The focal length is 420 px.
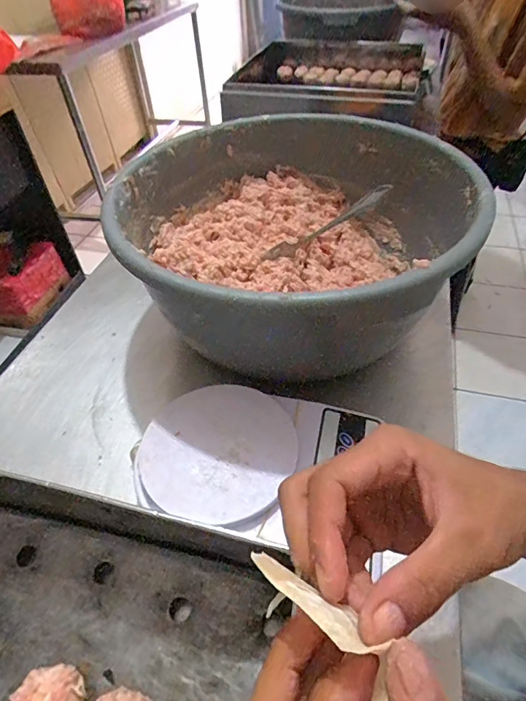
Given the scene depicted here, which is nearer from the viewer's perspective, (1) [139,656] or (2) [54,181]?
(1) [139,656]

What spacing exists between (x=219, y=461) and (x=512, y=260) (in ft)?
6.212

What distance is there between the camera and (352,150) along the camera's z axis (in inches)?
21.65

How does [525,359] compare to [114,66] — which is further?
[114,66]

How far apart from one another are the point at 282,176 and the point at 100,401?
0.373 m

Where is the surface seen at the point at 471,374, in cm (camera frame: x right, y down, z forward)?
(74.8, 8.6, 151.8)

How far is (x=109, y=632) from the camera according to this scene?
0.975 feet

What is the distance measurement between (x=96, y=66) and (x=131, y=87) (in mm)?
353

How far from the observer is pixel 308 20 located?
95.6cm

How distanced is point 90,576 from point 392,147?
53.6 cm

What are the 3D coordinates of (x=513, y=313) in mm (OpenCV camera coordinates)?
(996, -148, 1686)

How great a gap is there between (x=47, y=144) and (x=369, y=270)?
2.007 m

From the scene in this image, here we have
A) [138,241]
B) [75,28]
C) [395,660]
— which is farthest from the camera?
[75,28]

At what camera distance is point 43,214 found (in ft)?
4.977

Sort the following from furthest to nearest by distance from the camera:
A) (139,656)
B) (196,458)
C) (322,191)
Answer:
(322,191)
(196,458)
(139,656)

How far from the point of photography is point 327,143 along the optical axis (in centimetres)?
56.1

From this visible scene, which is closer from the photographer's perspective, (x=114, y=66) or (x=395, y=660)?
(x=395, y=660)

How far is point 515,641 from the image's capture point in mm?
440

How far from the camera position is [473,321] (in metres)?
1.789

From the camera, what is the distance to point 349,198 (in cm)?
58.9

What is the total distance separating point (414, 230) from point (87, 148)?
147.7 centimetres

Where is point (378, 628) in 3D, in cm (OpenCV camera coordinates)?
(4.3, 10.3, 15.7)

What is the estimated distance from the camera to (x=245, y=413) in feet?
1.275
